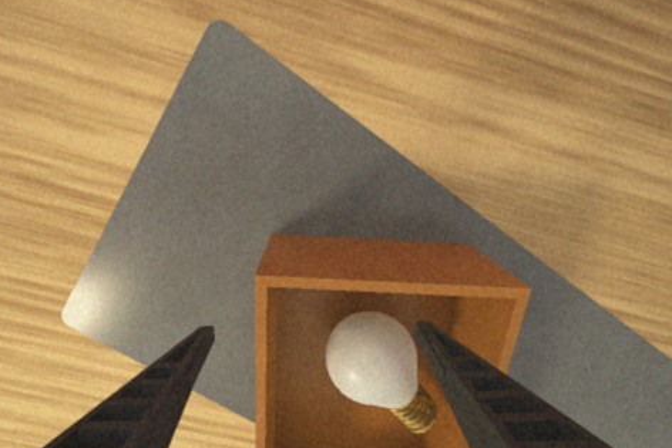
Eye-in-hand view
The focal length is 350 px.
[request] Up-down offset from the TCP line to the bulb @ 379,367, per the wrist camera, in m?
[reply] down by 0.047m
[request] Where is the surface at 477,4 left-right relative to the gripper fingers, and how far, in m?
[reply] right by 0.084m
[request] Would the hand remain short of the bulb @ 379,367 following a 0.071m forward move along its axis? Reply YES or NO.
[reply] NO
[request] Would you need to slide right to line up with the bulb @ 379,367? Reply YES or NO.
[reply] YES
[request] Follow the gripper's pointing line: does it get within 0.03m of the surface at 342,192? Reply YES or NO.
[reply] NO
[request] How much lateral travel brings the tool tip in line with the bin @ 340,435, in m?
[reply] right by 0.023m
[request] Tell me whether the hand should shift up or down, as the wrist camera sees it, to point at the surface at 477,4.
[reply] up
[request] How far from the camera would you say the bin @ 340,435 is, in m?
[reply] 0.271m
